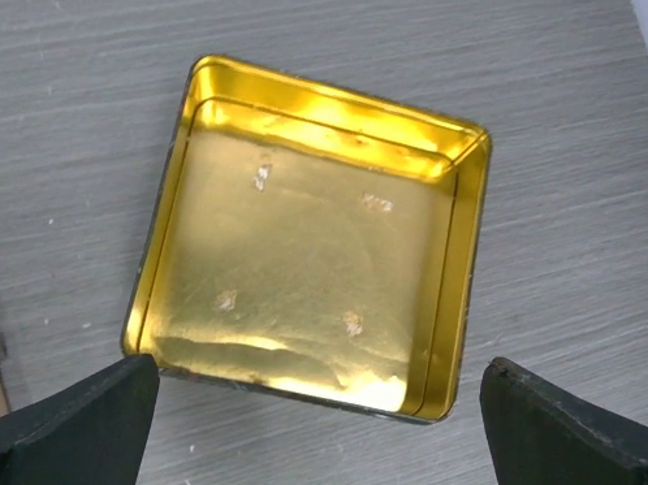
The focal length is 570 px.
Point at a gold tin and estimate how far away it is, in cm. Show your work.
Pixel: (301, 243)
Edges: (282, 395), (357, 92)
Apparent size = sqrt((357 - 282)^2 + (395 - 92)^2) = 312 px
True size: about 17.6 cm
Distance = focal length * true size / apparent size = 570 * 17.6 / 312 = 32.2 cm
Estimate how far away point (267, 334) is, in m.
0.33
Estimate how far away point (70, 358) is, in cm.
31.2
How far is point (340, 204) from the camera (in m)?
0.35
